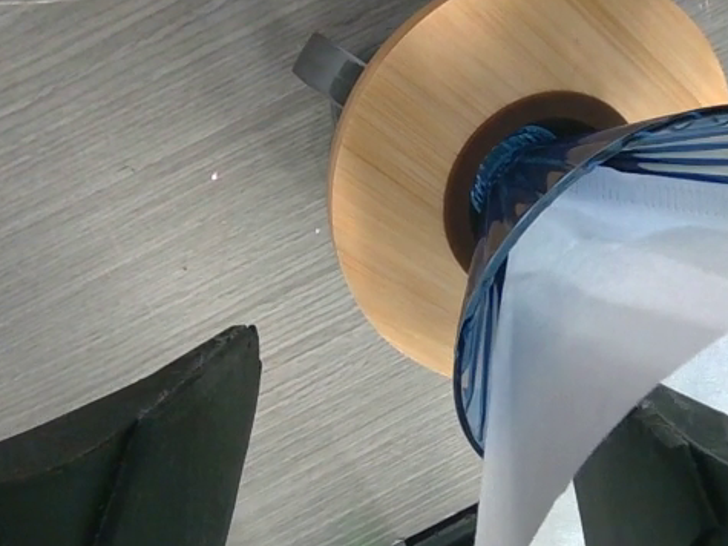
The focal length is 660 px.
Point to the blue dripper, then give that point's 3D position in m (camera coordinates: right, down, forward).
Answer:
(672, 149), at (0.064, -0.026, 0.132)

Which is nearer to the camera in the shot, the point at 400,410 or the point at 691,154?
the point at 691,154

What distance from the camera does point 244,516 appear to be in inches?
12.90

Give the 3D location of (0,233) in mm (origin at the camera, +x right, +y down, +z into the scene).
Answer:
(-132, -15, 252)

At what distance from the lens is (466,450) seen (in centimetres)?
33.6

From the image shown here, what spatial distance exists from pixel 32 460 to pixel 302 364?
0.223 m

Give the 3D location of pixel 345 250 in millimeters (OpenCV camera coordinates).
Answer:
(-4, -6, 174)

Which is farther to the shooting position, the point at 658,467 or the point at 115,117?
the point at 115,117

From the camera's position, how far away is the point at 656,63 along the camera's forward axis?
0.168 meters

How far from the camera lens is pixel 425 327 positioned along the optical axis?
18.7cm

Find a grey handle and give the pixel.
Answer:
[327,65]

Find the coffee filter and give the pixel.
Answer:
[656,272]

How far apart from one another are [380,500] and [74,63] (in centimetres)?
24.1

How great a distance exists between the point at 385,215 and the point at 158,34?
0.119 metres

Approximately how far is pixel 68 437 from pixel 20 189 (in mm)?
189

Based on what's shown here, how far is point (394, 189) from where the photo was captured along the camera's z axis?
0.557 feet

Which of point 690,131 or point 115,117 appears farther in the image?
point 115,117

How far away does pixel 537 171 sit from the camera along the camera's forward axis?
5.33 inches

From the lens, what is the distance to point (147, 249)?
0.264m

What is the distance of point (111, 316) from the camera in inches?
10.76
